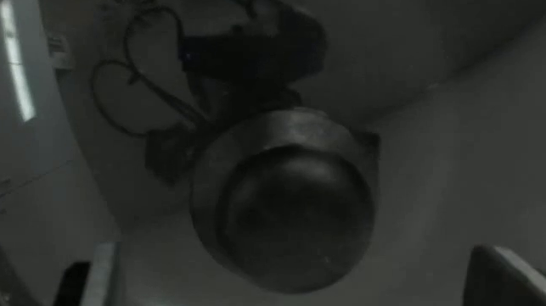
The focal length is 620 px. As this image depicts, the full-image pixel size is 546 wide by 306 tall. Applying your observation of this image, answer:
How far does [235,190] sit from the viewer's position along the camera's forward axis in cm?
20.9

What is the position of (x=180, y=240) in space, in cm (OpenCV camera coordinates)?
(-5.1, 4.8, 33.5)

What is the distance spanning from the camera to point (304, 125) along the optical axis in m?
0.22

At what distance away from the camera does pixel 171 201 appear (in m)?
0.33

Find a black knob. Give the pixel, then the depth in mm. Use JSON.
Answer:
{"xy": [298, 219], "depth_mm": 212}

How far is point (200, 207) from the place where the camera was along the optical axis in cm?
21.8

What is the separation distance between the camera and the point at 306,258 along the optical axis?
21.5cm

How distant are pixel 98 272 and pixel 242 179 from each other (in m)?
0.08

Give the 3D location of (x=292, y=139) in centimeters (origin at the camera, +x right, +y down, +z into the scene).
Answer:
(0.6, -0.4, 21.4)

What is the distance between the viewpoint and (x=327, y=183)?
0.21m

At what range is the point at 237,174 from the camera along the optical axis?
0.21 meters

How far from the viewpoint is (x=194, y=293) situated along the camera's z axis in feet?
1.11

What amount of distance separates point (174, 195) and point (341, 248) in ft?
0.45
